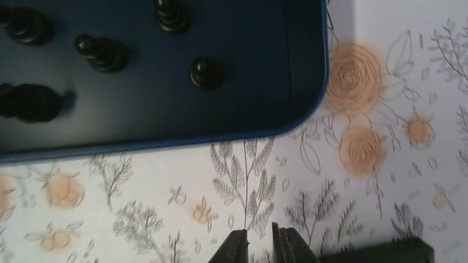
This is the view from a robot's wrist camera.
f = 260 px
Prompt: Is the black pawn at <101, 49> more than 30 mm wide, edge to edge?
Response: no

